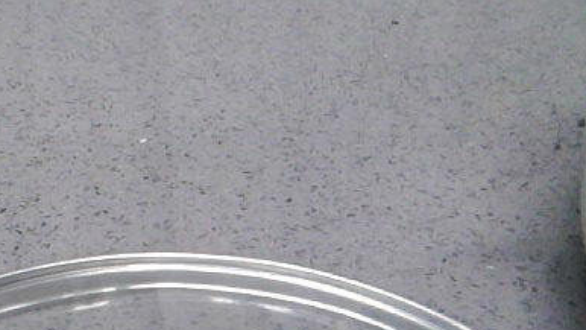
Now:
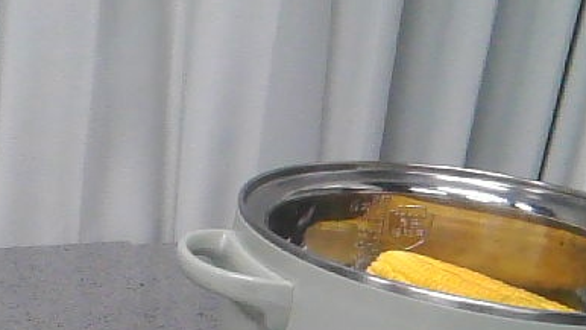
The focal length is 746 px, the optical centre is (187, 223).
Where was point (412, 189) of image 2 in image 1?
out of view
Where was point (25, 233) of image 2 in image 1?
out of view
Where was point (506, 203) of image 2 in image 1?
out of view
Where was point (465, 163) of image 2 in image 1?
out of view
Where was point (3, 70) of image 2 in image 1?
out of view
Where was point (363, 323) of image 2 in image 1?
out of view
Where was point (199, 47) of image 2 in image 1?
out of view
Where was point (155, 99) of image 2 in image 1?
out of view
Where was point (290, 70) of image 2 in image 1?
out of view
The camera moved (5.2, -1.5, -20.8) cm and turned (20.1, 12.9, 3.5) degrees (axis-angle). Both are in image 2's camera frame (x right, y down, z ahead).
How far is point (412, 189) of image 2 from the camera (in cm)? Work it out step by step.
In image 1: out of view, so can't triangulate
Depth by eye ≈ 49.5 cm
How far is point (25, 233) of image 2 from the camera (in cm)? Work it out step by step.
In image 1: out of view, so can't triangulate
Depth by eye ≈ 68.6 cm
